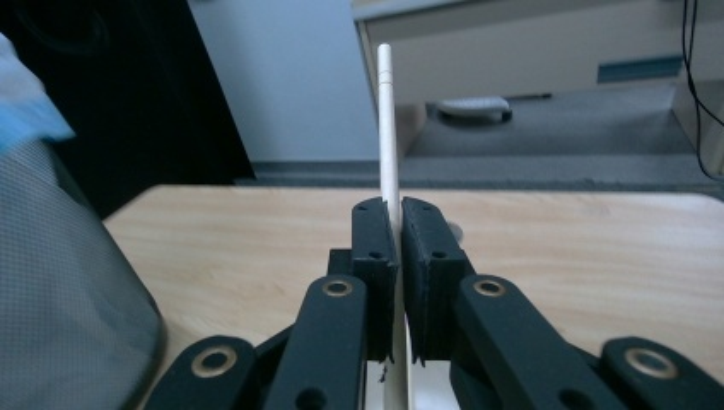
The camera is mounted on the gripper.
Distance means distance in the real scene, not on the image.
Can you estimate how far the point at (449, 46) is from the point at (243, 154)? 99cm.
Tell me how far into the scene the point at (408, 164) sits, measured from the camera. 172cm.
is the point at (449, 46) nearer to camera compared to the point at (280, 269)
(yes/no) No.
